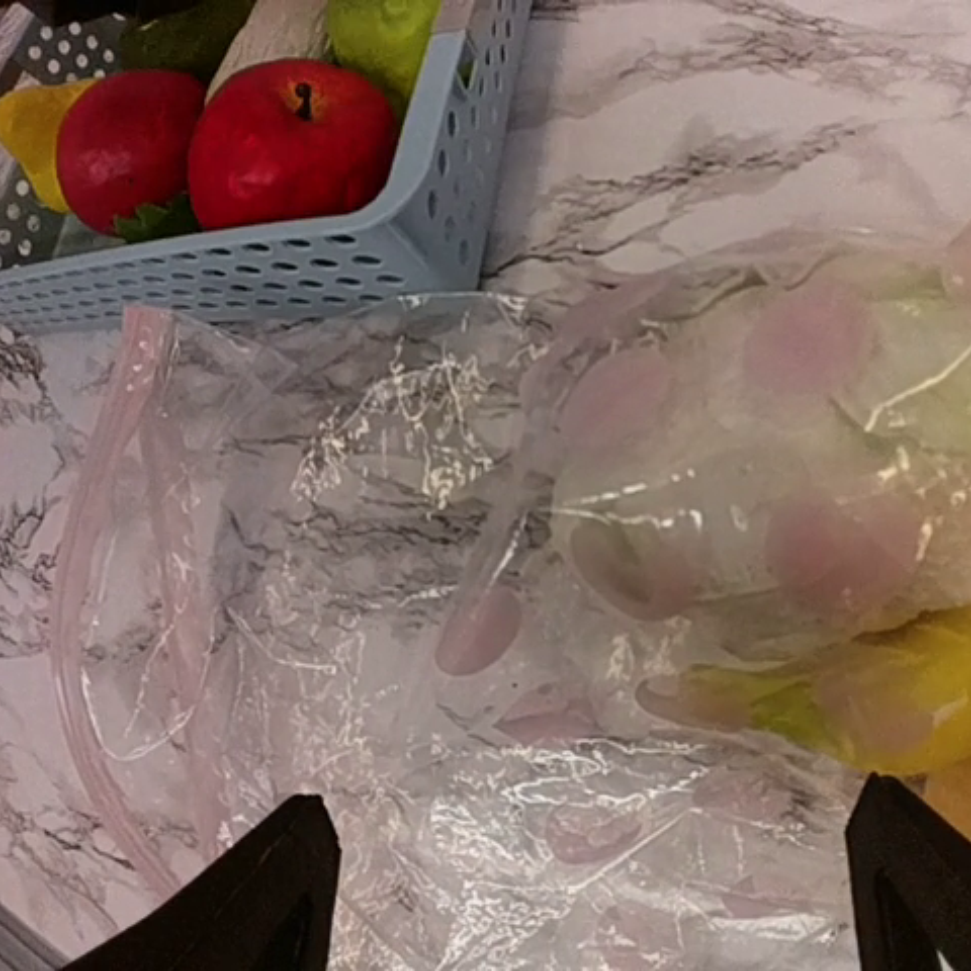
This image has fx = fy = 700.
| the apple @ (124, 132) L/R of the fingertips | Left |
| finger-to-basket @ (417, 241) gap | 15.4 cm |
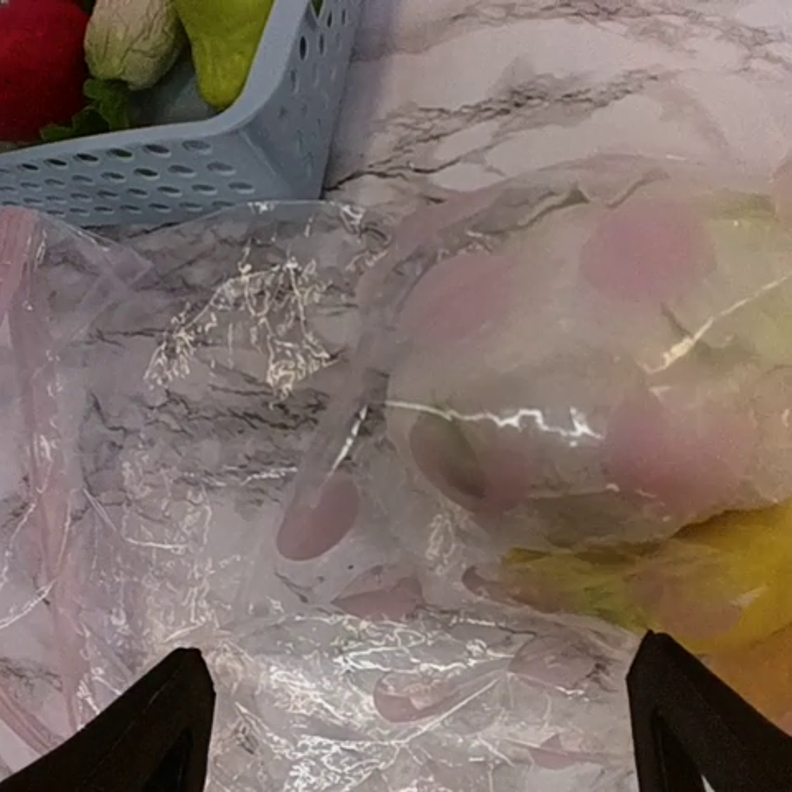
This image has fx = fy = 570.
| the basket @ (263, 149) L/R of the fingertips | Left |
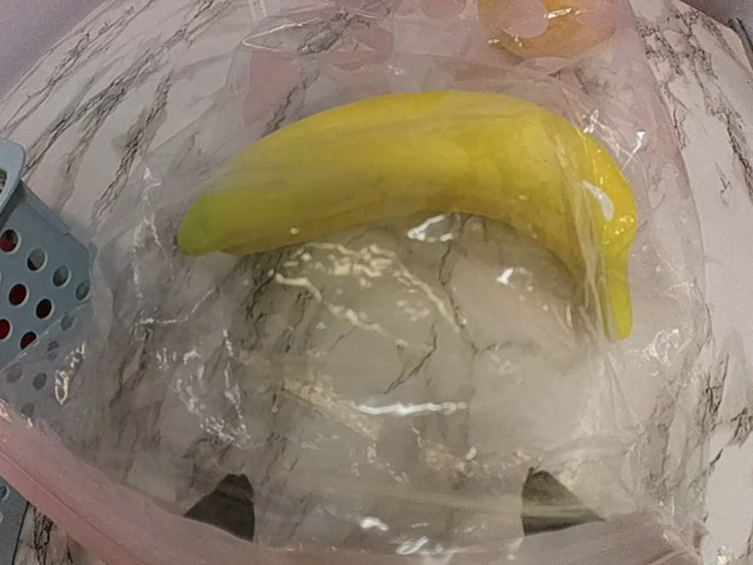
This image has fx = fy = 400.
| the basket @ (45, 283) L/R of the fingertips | Left |
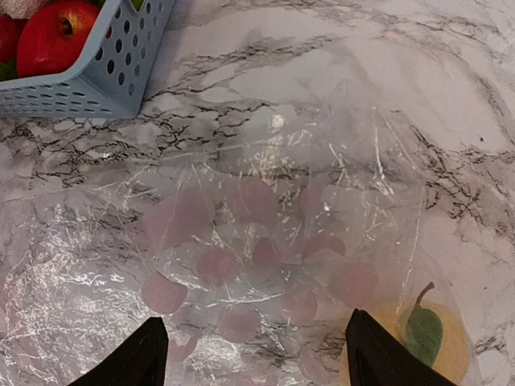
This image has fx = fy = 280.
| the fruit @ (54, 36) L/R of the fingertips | Left |
